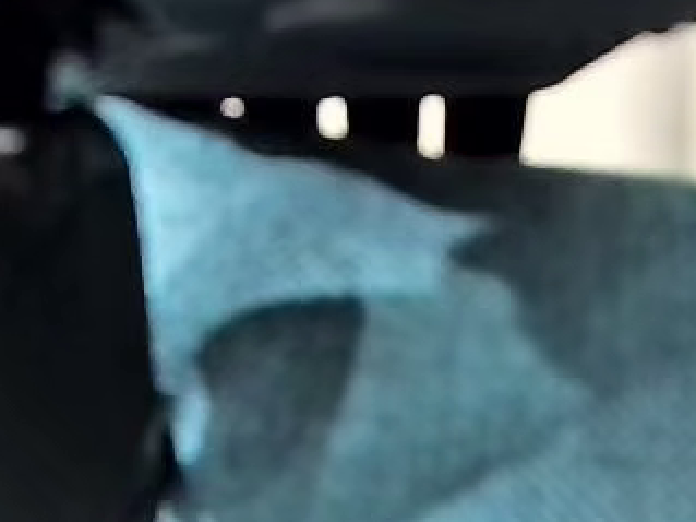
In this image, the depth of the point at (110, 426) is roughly 9.7 cm.
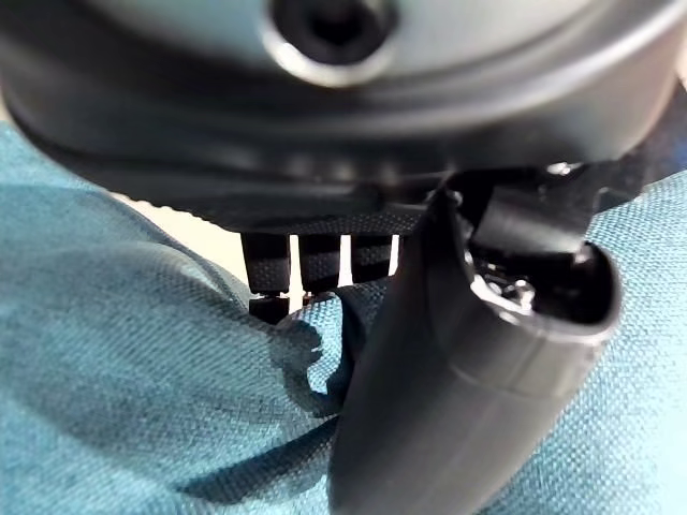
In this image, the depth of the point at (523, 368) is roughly 6.6 cm.
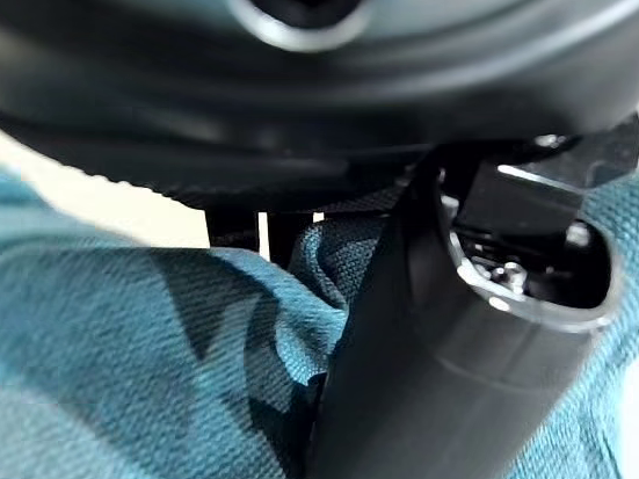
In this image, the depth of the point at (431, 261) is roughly 6.7 cm.
